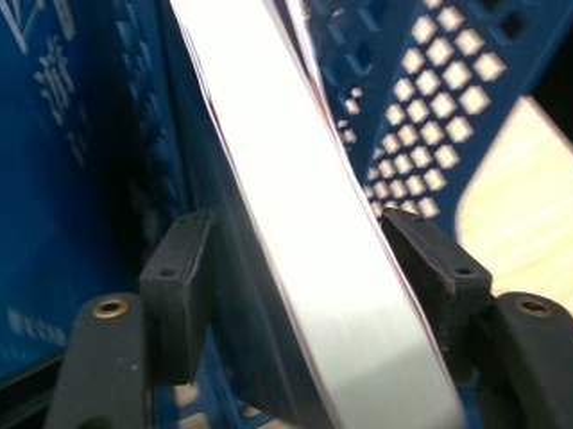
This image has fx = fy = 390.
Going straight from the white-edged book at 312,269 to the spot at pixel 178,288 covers 2.5 cm.
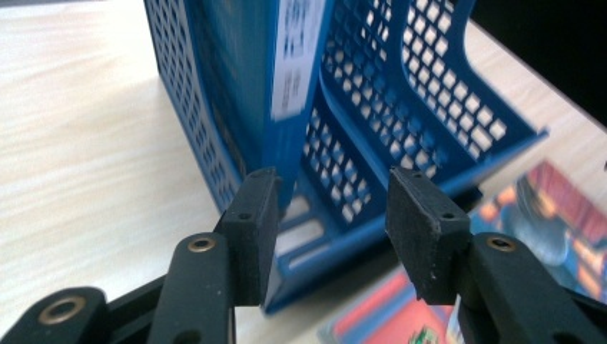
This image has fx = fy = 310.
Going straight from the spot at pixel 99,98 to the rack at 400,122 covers 27.9 cm.
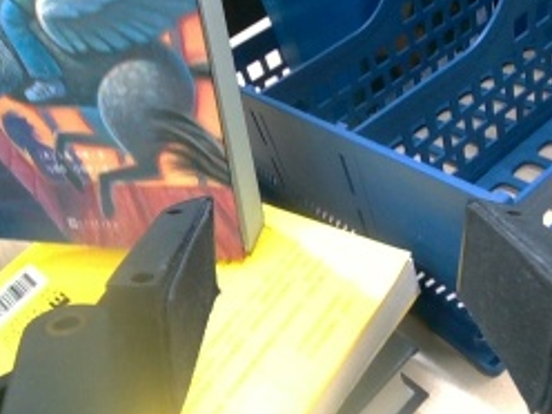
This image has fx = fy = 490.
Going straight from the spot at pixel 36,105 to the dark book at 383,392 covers 19.9 cm.
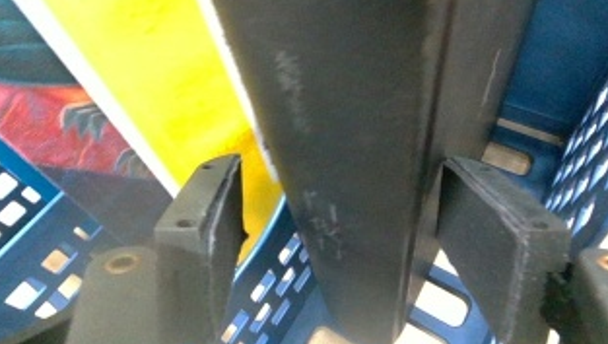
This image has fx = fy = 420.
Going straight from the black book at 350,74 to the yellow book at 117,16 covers 7.5 cm.
